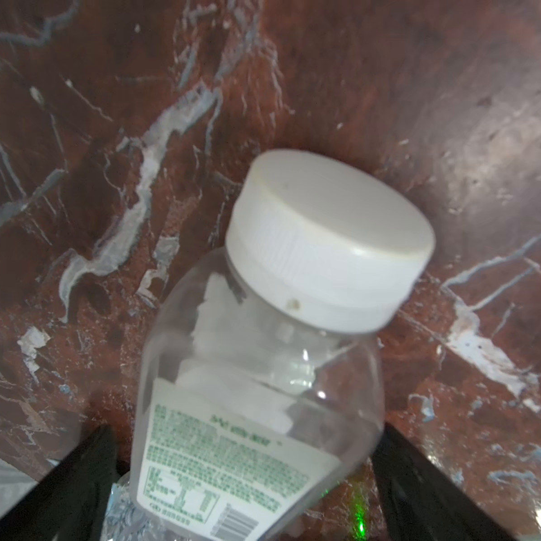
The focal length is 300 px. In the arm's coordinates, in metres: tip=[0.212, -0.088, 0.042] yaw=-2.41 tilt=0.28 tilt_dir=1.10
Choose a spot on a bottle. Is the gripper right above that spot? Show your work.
Bottle: pixel (259, 410)
Going straight down, the gripper lands at: (241, 445)
Error right in the picture ≈ 0.006 m
Error up in the picture ≈ 0.027 m
Picture right, in the arm's axes = (cos(yaw), sin(yaw)) = (cos(-2.41), sin(-2.41)) = (-0.744, -0.668)
Picture up, in the arm's axes = (-sin(yaw), cos(yaw)) = (0.668, -0.744)
Move = error right · picture right + error up · picture up = 0.006 · (-0.744, -0.668) + 0.027 · (0.668, -0.744) = (0.014, -0.024) m
New position = tip + move = (0.212, -0.088) + (0.014, -0.024) = (0.226, -0.112) m
Distance to move = √(0.014² + (-0.024)²) = 0.028 m
Lined up (within 0.02 m)? 0.028 ≥ 0.02, so no
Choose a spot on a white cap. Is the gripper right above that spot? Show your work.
White cap: pixel (328, 241)
Going straight down, the gripper lands at: (241, 445)
Error right in the picture ≈ 0.016 m
Error up in the picture ≈ 0.072 m
Picture right, in the arm's axes = (cos(yaw), sin(yaw)) = (cos(-2.41), sin(-2.41)) = (-0.744, -0.668)
Picture up, in the arm's axes = (-sin(yaw), cos(yaw)) = (0.668, -0.744)
Move = error right · picture right + error up · picture up = 0.016 · (-0.744, -0.668) + 0.072 · (0.668, -0.744) = (0.036, -0.064) m
New position = tip + move = (0.212, -0.088) + (0.036, -0.064) = (0.248, -0.152) m
Distance to move = √(0.036² + (-0.064)²) = 0.073 m
Lined up (within 0.02 m)? 0.073 ≥ 0.02, so no
